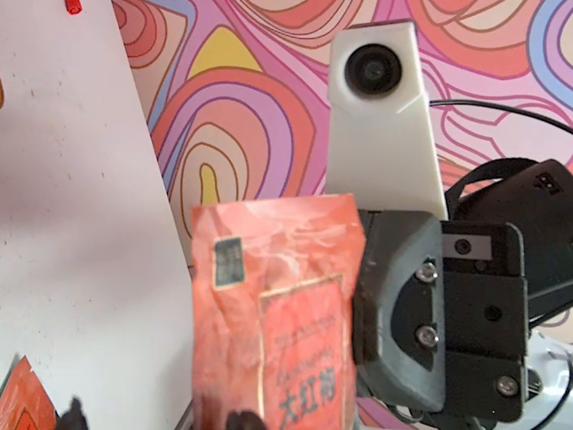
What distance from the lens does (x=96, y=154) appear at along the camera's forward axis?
500 mm

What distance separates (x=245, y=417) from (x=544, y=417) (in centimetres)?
36.8

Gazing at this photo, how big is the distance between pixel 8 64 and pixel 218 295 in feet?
1.19

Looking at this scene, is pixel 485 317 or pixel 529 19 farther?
pixel 529 19

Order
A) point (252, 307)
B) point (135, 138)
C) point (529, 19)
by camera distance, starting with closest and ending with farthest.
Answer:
point (252, 307)
point (135, 138)
point (529, 19)

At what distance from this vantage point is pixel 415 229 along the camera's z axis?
8.53 inches

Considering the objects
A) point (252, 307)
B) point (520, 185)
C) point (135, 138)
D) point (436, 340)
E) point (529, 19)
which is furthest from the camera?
point (529, 19)

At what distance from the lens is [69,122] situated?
1.498ft

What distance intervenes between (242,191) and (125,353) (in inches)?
14.46

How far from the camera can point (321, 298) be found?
0.13 metres

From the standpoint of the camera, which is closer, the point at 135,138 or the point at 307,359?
the point at 307,359

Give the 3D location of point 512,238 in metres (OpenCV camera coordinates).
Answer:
(0.087, 0.007, 0.240)

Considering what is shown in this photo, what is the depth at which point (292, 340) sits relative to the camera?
0.407 ft

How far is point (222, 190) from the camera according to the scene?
0.78 m

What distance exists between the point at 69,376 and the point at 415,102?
0.29m

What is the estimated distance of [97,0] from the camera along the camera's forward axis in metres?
0.64

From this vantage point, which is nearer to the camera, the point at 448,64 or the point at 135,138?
the point at 135,138

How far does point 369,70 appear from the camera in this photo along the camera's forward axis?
23.0 centimetres

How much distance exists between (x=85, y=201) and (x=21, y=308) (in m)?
0.15

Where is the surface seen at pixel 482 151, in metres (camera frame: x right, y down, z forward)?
(0.245, -0.084, 0.758)

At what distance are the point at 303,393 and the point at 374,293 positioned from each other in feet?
0.16

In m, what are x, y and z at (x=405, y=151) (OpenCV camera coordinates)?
(0.049, -0.027, 0.244)

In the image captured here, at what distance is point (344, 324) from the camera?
5.69 inches
